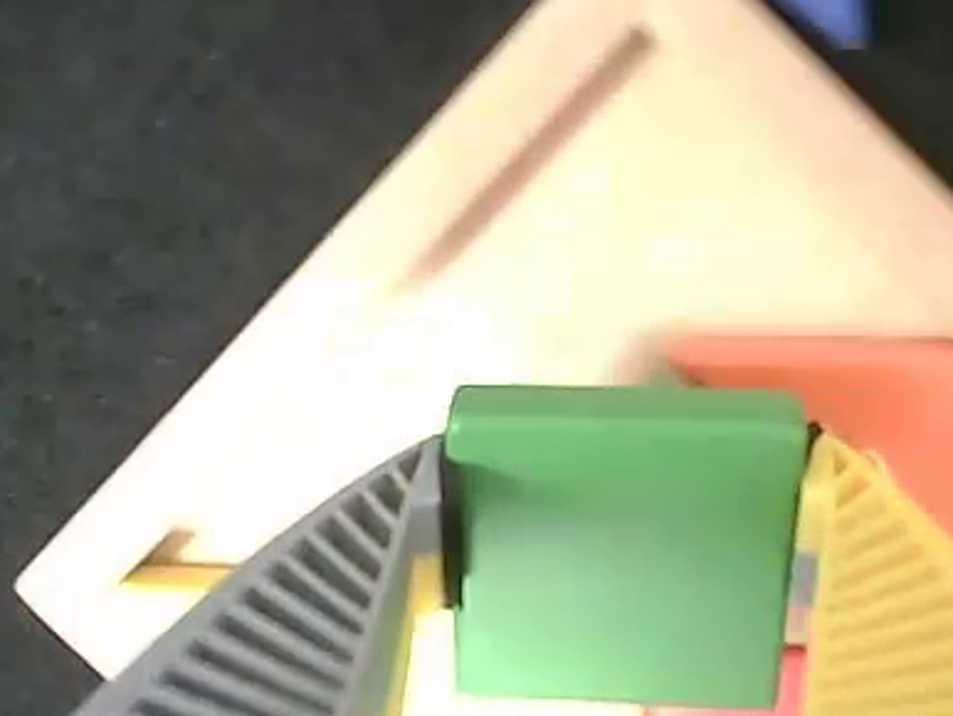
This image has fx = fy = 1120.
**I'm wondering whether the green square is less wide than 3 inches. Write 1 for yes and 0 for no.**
1

